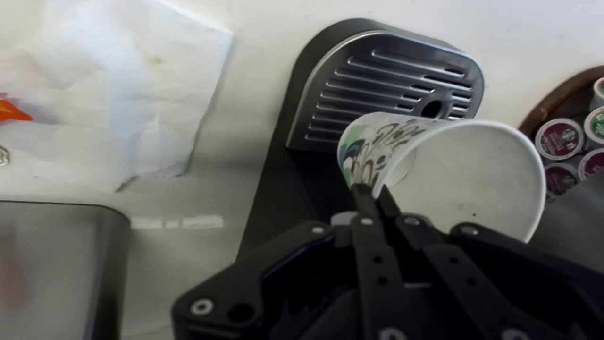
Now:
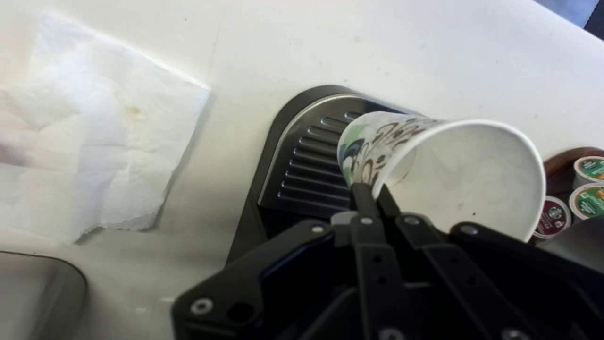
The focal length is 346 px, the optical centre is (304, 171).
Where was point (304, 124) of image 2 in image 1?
[330, 66]
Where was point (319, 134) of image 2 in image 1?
[347, 74]
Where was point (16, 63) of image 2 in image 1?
[30, 19]
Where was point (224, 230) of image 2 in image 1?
[252, 170]
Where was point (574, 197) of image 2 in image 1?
[589, 119]
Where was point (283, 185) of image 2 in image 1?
[310, 127]
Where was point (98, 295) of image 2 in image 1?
[142, 234]
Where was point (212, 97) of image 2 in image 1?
[235, 41]
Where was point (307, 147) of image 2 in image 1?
[335, 88]
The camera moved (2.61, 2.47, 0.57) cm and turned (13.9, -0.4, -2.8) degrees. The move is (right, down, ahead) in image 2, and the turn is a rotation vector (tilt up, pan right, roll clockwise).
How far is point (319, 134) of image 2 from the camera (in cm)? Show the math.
In image 1: (347, 74)
Lens distortion: small
Corrected for the turn = (347, 74) rotated by (-13.9, 0.4, 2.8) degrees = (350, 162)
Parallax in x = 350 − 319 = 31 px
Pixels from centre = 350 − 304 = 46 px
Depth = (focal length × move right − pixels from centre × move ahead) / parallax = (346 × 2.61 − 46 × 0.57) / 31 = (903.06 − 26.22) / 31 = 876.84 / 31 = 28.3 cm
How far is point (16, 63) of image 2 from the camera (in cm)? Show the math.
In image 1: (30, 19)
Lens distortion: small
Corrected for the turn = (30, 19) rotated by (-13.9, 0.4, 2.8) degrees = (59, 100)
Parallax in x = 59 − 16 = 43 px
Pixels from centre = 59 − 304 = -245 px
Depth = (focal length × move right − pixels from centre × move ahead) / parallax = (346 × 2.61 − (-245) × 0.57) / 43 = (903.06 − (-139.65)) / 43 = 1042.71 / 43 = 24.2 cm
